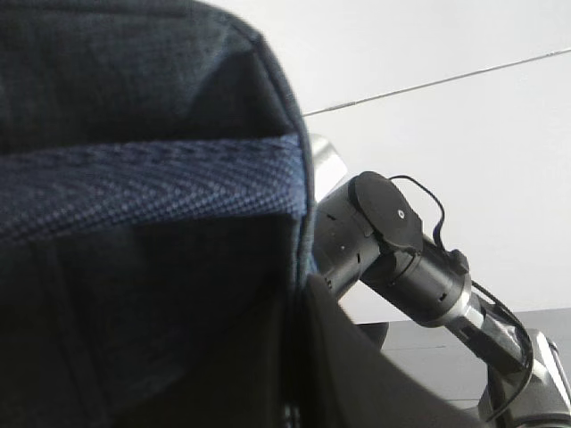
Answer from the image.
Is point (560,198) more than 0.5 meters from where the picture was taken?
yes
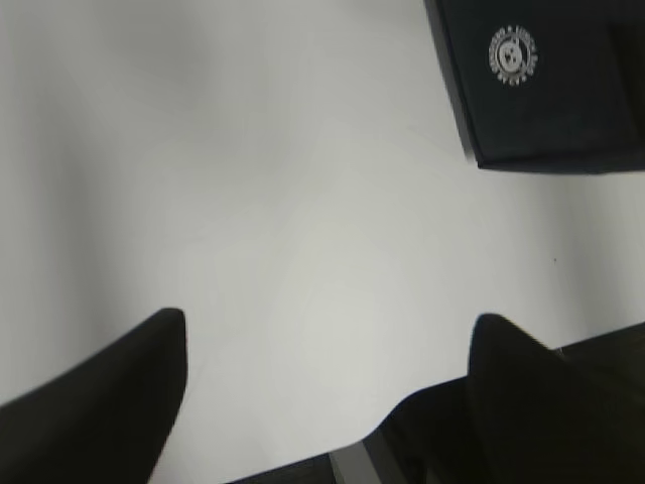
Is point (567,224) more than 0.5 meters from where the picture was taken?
no
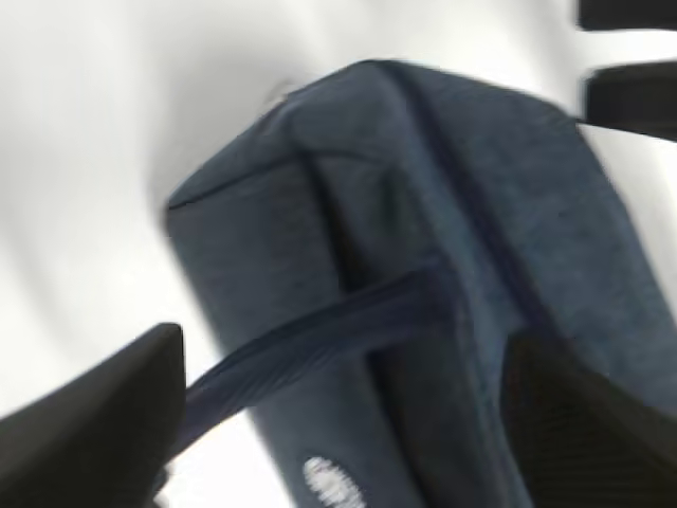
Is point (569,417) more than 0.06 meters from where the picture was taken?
yes
